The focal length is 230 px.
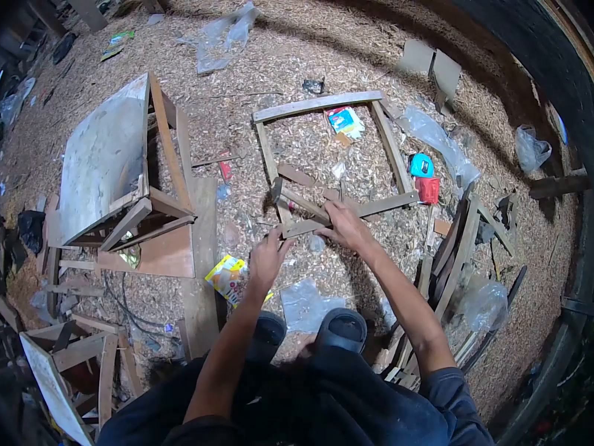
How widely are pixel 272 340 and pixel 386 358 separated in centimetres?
33.7

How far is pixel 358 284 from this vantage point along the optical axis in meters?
0.564

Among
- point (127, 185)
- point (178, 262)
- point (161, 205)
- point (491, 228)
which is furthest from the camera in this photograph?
point (491, 228)

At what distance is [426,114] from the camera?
577 mm

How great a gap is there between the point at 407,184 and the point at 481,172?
373mm

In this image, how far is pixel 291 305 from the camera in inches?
21.15

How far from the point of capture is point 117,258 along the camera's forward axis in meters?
0.491

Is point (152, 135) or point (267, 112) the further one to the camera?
point (152, 135)

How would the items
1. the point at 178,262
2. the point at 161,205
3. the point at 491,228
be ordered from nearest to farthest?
the point at 161,205, the point at 178,262, the point at 491,228

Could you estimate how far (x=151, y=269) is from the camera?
496 mm

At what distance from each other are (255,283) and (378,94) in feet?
1.876

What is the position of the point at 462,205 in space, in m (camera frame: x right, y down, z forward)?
(0.504, -0.054, 0.565)

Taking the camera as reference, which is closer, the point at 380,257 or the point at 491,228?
the point at 380,257

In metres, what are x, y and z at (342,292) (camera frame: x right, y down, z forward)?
(0.116, 0.176, 0.558)

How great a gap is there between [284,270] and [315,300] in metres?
0.108

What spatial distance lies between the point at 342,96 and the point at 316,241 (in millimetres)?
386

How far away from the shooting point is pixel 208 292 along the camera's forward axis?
51.6cm

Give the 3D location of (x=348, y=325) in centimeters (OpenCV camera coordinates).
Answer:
(11.9, 23.9, 48.4)

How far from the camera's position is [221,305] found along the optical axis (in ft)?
1.788

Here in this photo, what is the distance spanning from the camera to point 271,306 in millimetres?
546

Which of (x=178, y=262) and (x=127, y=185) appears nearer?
(x=127, y=185)

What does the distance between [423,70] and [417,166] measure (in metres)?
0.353

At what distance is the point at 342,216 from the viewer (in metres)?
0.461
